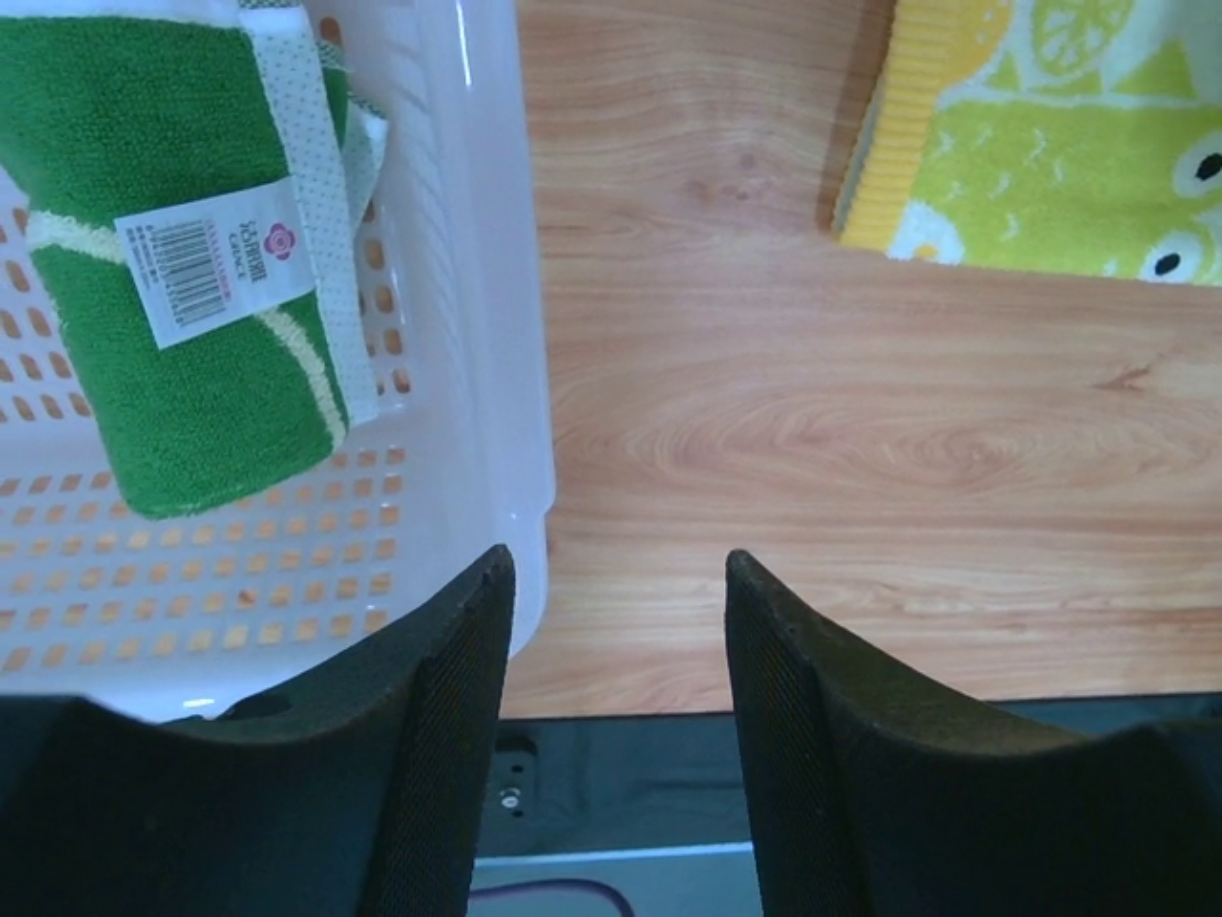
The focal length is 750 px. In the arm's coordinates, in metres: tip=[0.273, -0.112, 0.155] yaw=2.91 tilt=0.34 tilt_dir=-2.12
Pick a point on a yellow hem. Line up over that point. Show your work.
Yellow hem: pixel (923, 33)
Spot straight below the gripper: (578, 315)
Gap right in the image ≈ 0.105 m
Gap up in the image ≈ 0.091 m
Image right, in the arm's axes = (cos(yaw), sin(yaw)) = (cos(2.91), sin(2.91)) = (-0.973, 0.230)
Image up, in the arm's axes = (-sin(yaw), cos(yaw)) = (-0.230, -0.973)
Move = gap right × image right + gap up × image up = 0.105 × (-0.973, 0.230) + 0.091 × (-0.230, -0.973) = (-0.123, -0.064) m
Goal = tip + move = (0.273, -0.112) + (-0.123, -0.064) = (0.150, -0.176) m
Distance to move = √((-0.123)² + (-0.064)²) = 0.139 m
Already lined up (within 0.02 m)? 0.139 ≥ 0.02, so no
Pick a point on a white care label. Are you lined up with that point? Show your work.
White care label: pixel (222, 258)
Spot straight below the gripper: (578, 315)
Gap right in the image ≈ -0.088 m
Gap up in the image ≈ 0.044 m
Image right, in the arm's axes = (cos(yaw), sin(yaw)) = (cos(2.91), sin(2.91)) = (-0.973, 0.230)
Image up, in the arm's axes = (-sin(yaw), cos(yaw)) = (-0.230, -0.973)
Move = gap right × image right + gap up × image up = -0.088 × (-0.973, 0.230) + 0.044 × (-0.230, -0.973) = (0.076, -0.063) m
Goal = tip + move = (0.273, -0.112) + (0.076, -0.063) = (0.349, -0.175) m
Distance to move = √(0.076² + (-0.063)²) = 0.099 m
Lined up (within 0.02 m)? 0.099 ≥ 0.02, so no
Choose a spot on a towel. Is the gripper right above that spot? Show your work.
Towel: pixel (142, 106)
Spot straight below the gripper: (578, 315)
Gap right in the image ≈ -0.098 m
Gap up in the image ≈ 0.077 m
Image right, in the arm's axes = (cos(yaw), sin(yaw)) = (cos(2.91), sin(2.91)) = (-0.973, 0.230)
Image up, in the arm's axes = (-sin(yaw), cos(yaw)) = (-0.230, -0.973)
Move = gap right × image right + gap up × image up = -0.098 × (-0.973, 0.230) + 0.077 × (-0.230, -0.973) = (0.078, -0.097) m
Goal = tip + move = (0.273, -0.112) + (0.078, -0.097) = (0.351, -0.209) m
Distance to move = √(0.078² + (-0.097)²) = 0.124 m
Lined up (within 0.02 m)? 0.124 ≥ 0.02, so no
